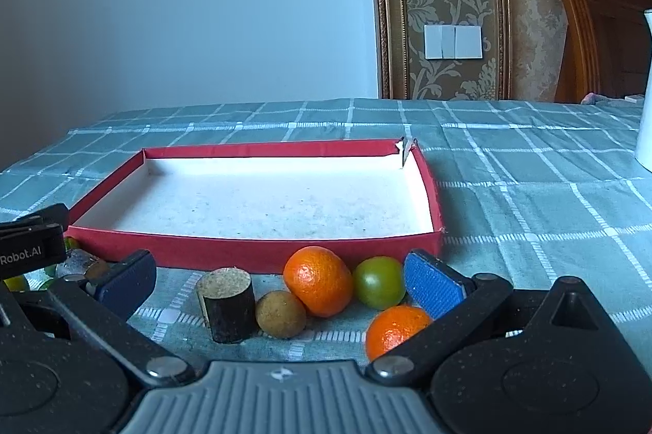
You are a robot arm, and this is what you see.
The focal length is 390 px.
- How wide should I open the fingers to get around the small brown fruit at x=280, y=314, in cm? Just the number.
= 2.9
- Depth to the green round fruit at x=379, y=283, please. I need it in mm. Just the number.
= 218
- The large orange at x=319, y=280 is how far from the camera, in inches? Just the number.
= 8.4
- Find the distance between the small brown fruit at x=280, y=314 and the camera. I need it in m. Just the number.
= 0.207
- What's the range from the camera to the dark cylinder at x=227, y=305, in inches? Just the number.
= 8.1
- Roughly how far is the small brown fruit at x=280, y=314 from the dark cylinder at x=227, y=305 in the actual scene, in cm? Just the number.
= 3.0
